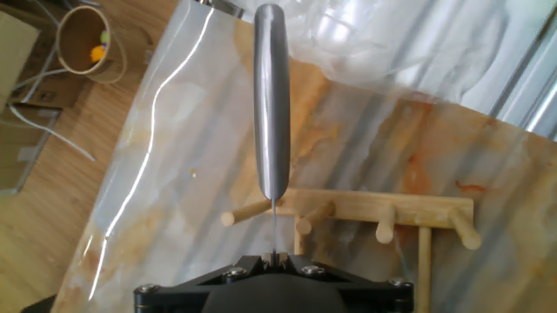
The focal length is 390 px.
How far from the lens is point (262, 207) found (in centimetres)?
29.1

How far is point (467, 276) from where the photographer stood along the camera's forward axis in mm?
291

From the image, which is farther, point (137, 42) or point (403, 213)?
point (137, 42)

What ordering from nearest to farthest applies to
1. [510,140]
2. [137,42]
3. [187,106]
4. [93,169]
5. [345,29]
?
[510,140]
[345,29]
[187,106]
[137,42]
[93,169]

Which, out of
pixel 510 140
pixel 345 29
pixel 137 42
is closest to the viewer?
pixel 510 140

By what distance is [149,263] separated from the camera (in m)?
0.368

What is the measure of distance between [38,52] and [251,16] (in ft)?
3.748

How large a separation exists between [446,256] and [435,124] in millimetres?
99

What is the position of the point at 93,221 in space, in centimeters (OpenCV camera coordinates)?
(-18.1, 6.6, 38.1)

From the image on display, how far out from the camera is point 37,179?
151.7 centimetres

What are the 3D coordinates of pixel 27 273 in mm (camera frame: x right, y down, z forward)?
(-998, 475, 1549)

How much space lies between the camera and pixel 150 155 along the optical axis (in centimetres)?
36.3

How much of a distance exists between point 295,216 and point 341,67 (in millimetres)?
125

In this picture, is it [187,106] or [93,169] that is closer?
[187,106]

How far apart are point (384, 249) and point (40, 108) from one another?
4.635 ft

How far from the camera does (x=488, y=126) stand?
0.284 metres

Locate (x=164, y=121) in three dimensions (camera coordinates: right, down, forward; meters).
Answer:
(-0.106, -0.029, 0.358)

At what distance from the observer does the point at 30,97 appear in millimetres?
1277

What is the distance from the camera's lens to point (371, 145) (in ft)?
1.013

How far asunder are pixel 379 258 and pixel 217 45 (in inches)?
8.72

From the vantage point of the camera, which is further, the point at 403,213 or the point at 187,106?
the point at 187,106

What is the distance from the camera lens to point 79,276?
0.385 meters

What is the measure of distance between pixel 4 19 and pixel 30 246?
908mm
